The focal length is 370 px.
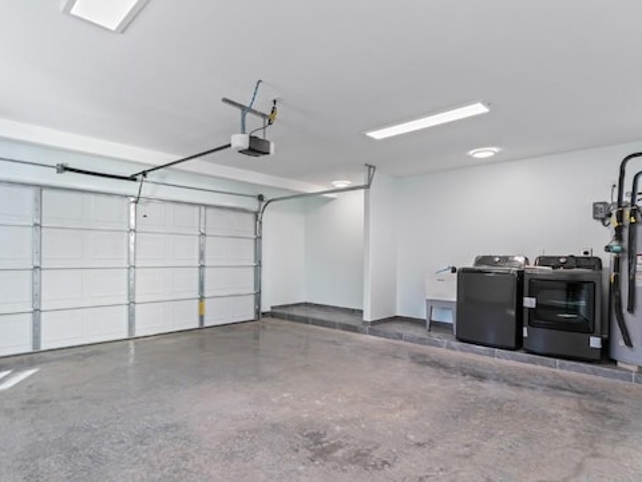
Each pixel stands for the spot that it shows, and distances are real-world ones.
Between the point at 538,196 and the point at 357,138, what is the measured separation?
9.35 feet

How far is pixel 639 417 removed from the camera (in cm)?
324

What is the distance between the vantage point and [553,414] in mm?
3221

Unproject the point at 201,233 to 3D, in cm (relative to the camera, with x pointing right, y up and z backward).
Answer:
(-213, 13, -638)

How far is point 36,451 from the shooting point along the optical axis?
221cm

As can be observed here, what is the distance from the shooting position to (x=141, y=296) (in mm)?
5501

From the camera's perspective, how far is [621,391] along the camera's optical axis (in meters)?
3.86

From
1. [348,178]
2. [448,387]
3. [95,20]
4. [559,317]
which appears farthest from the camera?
[348,178]

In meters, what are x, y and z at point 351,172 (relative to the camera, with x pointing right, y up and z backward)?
(0.48, 1.19, -6.56)

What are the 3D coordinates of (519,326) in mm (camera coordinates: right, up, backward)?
(2476, -1081, -5019)

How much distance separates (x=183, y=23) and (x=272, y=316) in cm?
613

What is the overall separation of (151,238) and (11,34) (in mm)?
3669

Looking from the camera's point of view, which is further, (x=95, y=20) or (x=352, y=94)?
(x=352, y=94)

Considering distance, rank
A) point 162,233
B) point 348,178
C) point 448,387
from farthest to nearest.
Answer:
point 348,178
point 162,233
point 448,387

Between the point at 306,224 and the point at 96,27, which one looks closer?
the point at 96,27

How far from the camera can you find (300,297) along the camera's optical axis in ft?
27.9

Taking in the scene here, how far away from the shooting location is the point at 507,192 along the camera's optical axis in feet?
19.4

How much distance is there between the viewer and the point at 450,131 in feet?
14.7

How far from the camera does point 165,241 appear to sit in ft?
19.2

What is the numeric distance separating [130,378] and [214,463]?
1964 millimetres

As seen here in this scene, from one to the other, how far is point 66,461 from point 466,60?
3813mm

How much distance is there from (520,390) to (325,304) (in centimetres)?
485

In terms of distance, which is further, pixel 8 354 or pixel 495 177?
pixel 495 177
